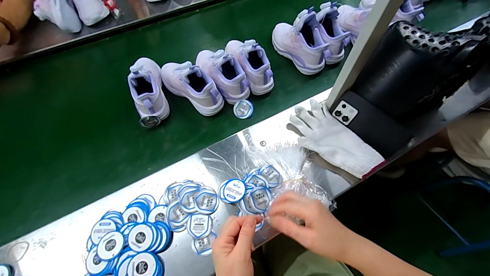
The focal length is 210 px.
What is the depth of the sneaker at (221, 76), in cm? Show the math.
Edges: (205, 50), (247, 99)
Real span across the view ≈ 17.4 cm
Apparent span = √((247 − 205)² + (99 − 50)²) = 65 px
Distance = focal length × real span ÷ apparent span = 210 × 17.4 ÷ 65 = 56.2 cm
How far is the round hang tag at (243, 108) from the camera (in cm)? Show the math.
Edges: (233, 109), (253, 109)
Real span across the view ≈ 5.6 cm
Apparent span = 253 − 233 = 20 px
Distance = focal length × real span ÷ apparent span = 210 × 5.6 ÷ 20 = 58.8 cm
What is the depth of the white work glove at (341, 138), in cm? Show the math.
Edges: (294, 107), (369, 176)
Real span across the view ≈ 22.9 cm
Apparent span = √((369 − 294)² + (176 − 107)²) = 102 px
Distance = focal length × real span ÷ apparent span = 210 × 22.9 ÷ 102 = 47.1 cm
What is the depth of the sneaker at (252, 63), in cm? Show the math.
Edges: (234, 39), (267, 92)
Real span across the view ≈ 17.5 cm
Apparent span = √((267 − 234)² + (92 − 39)²) = 62 px
Distance = focal length × real span ÷ apparent span = 210 × 17.5 ÷ 62 = 59.3 cm
